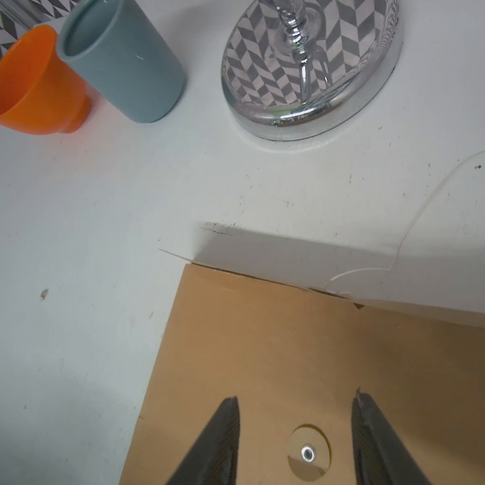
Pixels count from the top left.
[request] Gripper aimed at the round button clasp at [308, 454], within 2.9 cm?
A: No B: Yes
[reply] A: No
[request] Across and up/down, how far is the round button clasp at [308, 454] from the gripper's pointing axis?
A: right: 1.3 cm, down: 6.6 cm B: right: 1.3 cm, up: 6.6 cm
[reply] A: right: 1.3 cm, down: 6.6 cm
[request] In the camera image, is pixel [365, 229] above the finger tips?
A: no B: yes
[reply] B: yes
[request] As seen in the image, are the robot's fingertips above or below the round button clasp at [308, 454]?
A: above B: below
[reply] A: above
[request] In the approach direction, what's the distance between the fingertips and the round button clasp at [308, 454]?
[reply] 2.2 cm.
